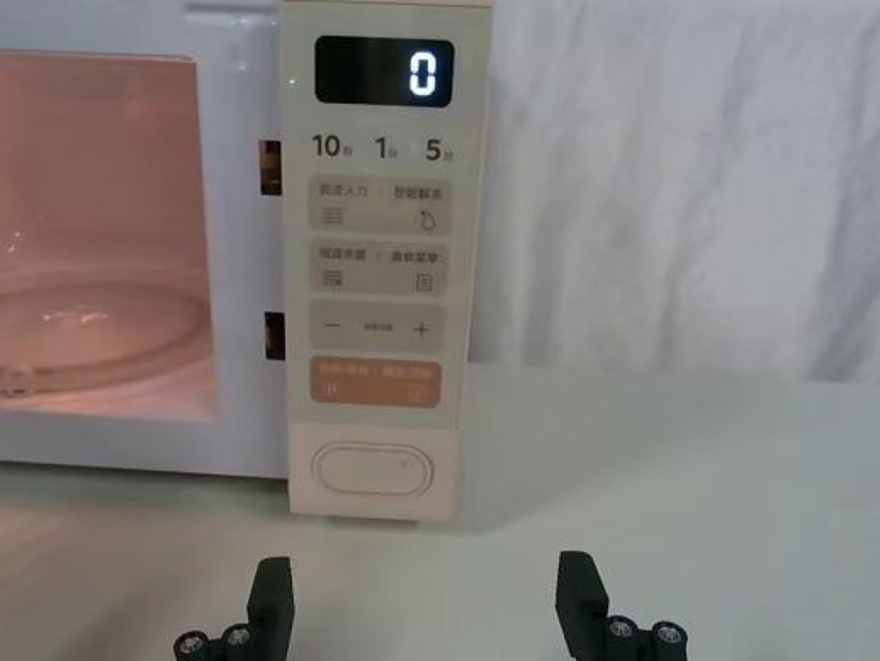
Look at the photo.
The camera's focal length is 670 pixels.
Q: How much length does the display have in centimetres? A rough figure will do. Format: JSON
A: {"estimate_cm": 5}
Q: Quick one: depth of the button in centimetres? A rough figure will do. Format: JSON
A: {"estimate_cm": 32}
Q: What's the length of the vector from the display @ (386, 70) to the orange key @ (372, 383) in centimetres? A rough figure will do. Format: JSON
A: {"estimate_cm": 13}
Q: What distance is the display from the camera at in centimetres? A rough figure will do. Format: JSON
A: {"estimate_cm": 25}
